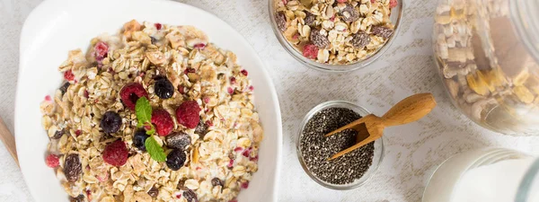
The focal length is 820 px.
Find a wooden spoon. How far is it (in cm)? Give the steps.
Pixel: (388, 119)
Edges: (328, 159), (433, 98)
Size in the image = √((433 − 328)² + (159 − 98)²) = 121 px
True size ≈ 8.6 cm
Depth = focal length × true size ÷ size in the image = 820 × 8.6 ÷ 121 = 58.3 cm
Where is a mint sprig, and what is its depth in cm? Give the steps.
Pixel: (147, 123)
Edges: (139, 98), (158, 161)
Size in the image = √((158 − 139)² + (161 − 98)²) = 66 px
True size ≈ 4.6 cm
Depth = focal length × true size ÷ size in the image = 820 × 4.6 ÷ 66 = 57.2 cm
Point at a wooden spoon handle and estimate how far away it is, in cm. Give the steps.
Pixel: (410, 109)
Edges: (383, 122), (433, 99)
Size in the image = √((433 − 383)² + (122 − 99)²) = 55 px
True size ≈ 3.9 cm
Depth = focal length × true size ÷ size in the image = 820 × 3.9 ÷ 55 = 58.1 cm
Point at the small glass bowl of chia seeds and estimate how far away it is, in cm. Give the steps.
Pixel: (334, 144)
Edges: (313, 108), (358, 186)
Size in the image = √((358 − 313)² + (186 − 108)²) = 90 px
True size ≈ 6.9 cm
Depth = focal length × true size ÷ size in the image = 820 × 6.9 ÷ 90 = 62.9 cm
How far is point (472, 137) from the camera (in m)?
0.642
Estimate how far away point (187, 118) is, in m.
0.579
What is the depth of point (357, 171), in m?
0.629
